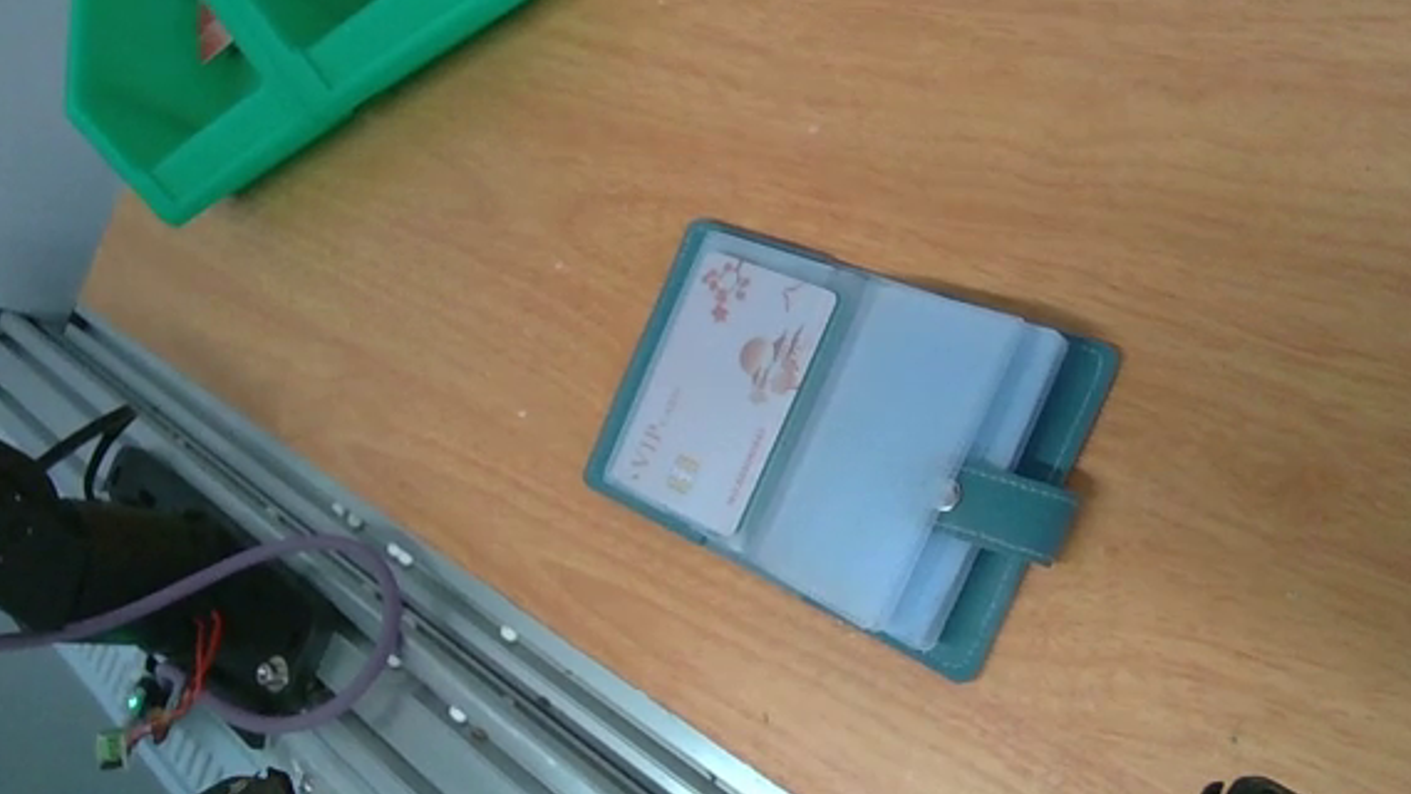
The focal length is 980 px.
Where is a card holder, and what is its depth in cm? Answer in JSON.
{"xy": [827, 485], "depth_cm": 28.9}
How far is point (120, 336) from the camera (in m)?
0.553
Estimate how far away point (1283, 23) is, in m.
0.264
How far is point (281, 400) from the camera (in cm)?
46.3
